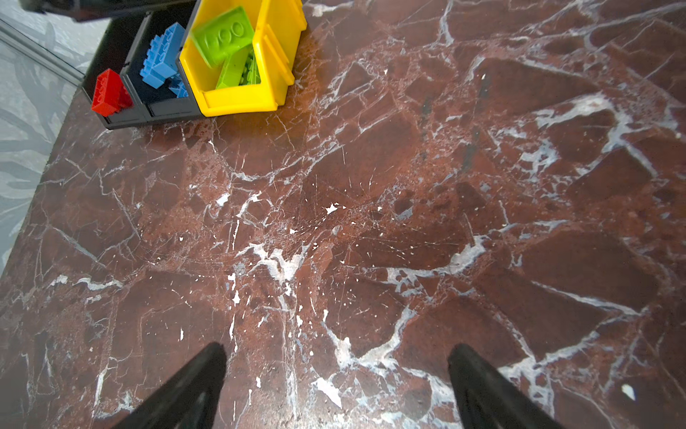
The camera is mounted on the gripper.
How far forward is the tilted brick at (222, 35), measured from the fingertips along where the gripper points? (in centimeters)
30 cm
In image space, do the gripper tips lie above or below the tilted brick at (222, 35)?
Below
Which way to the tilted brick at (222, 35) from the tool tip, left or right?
Left
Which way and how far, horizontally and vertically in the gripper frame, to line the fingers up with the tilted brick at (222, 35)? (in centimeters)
Left by 14 cm and up by 14 cm
